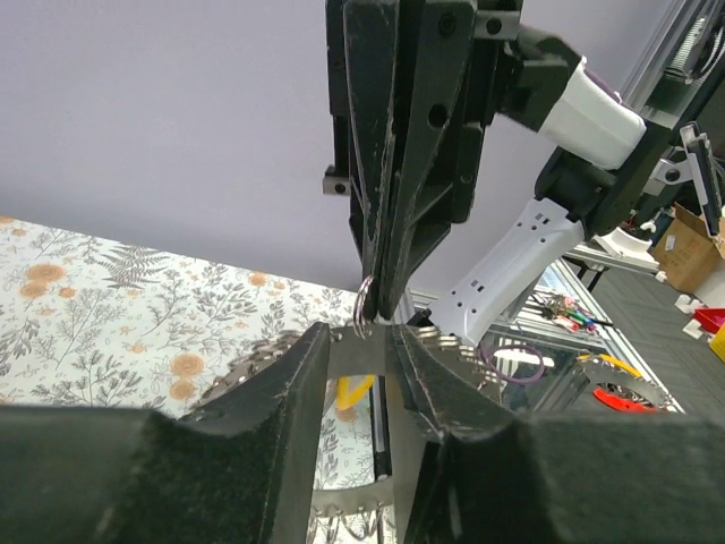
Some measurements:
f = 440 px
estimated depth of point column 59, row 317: 562 mm
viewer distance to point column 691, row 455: 32 mm
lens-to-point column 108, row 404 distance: 481 mm
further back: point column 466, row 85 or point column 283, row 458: point column 466, row 85
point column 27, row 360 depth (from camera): 498 mm
